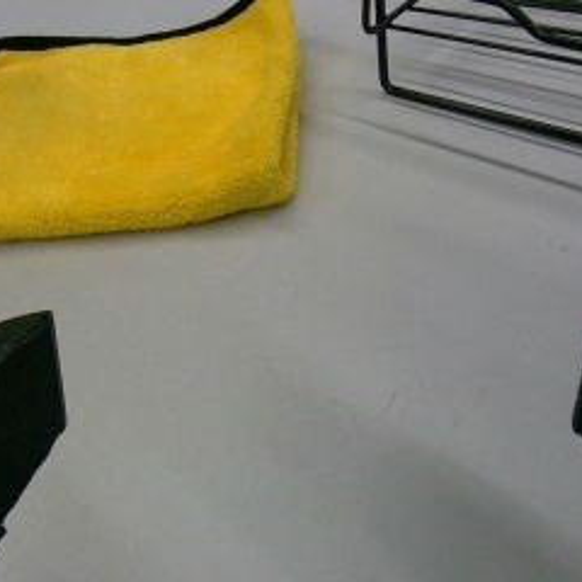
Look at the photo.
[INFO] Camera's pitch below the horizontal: 49°
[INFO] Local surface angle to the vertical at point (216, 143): 80°
